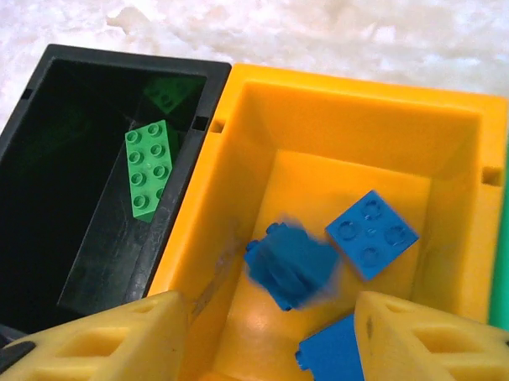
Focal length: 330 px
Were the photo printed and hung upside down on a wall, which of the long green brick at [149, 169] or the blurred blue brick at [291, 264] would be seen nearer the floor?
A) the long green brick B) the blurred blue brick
A
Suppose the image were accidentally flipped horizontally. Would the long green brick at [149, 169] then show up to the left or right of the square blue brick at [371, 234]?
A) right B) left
A
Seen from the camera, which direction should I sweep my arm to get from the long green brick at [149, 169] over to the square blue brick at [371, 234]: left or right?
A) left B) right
B
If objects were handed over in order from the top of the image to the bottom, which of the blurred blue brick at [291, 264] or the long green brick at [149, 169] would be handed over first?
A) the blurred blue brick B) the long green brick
B
